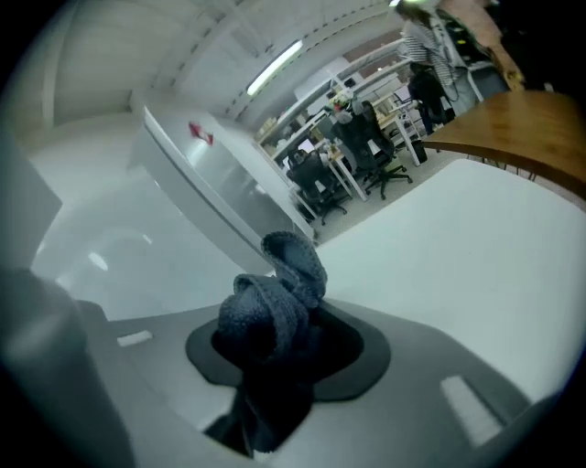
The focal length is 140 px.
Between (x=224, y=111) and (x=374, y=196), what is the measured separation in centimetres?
314.8

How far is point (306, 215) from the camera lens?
2467 millimetres

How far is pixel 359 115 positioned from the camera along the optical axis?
40.82 inches

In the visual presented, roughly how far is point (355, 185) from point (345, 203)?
0.443 metres

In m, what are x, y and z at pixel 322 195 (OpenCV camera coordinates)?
(0.397, -0.459, 1.778)

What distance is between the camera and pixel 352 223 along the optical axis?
5.104 feet

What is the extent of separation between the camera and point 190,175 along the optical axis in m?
0.360

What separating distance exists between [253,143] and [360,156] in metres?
2.077

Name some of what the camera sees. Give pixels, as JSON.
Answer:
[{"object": "cloth", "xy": [274, 297]}]

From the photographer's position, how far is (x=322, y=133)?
1882mm

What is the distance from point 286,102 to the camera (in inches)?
100.20

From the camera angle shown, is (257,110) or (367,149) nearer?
(367,149)

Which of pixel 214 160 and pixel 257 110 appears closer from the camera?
pixel 214 160

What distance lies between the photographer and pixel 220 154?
58.6 centimetres

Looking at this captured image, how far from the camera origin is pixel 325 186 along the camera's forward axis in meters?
1.736

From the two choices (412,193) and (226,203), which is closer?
(412,193)

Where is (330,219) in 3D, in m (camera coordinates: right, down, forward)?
(0.558, -0.148, 2.022)

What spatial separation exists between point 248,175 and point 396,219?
2.579 feet
